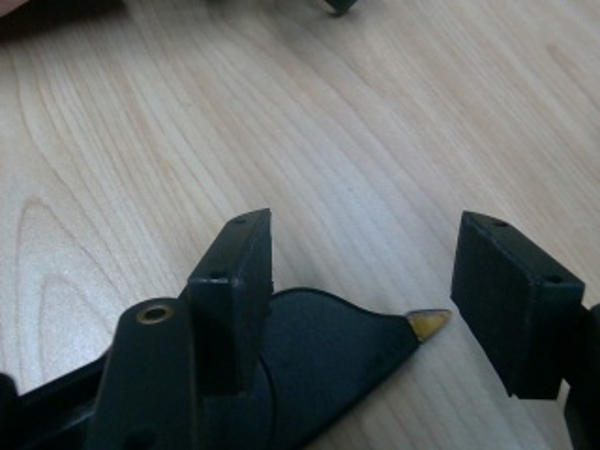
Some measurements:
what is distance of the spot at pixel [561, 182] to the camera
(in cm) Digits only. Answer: 15.2
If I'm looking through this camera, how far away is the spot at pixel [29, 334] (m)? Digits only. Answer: 0.121
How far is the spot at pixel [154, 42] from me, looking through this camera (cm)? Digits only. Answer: 17.1
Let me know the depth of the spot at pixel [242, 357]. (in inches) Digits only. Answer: 2.9
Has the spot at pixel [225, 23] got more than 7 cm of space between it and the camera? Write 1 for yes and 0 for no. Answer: 1
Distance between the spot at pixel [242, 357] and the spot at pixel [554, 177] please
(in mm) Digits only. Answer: 141
